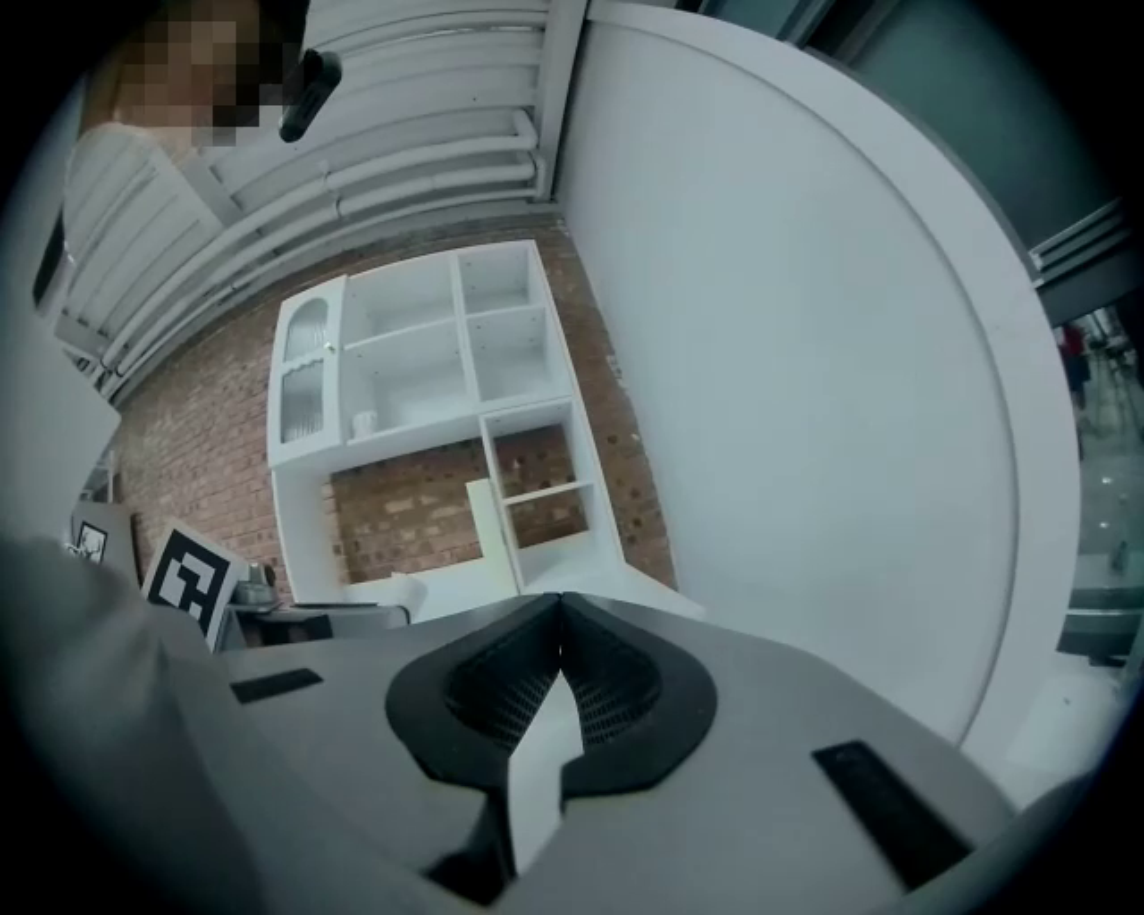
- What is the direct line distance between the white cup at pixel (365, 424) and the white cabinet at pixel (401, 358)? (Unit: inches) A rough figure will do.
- 11 inches
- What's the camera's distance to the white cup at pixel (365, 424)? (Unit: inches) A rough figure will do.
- 26 inches
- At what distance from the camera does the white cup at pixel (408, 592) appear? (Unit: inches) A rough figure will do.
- 7 inches
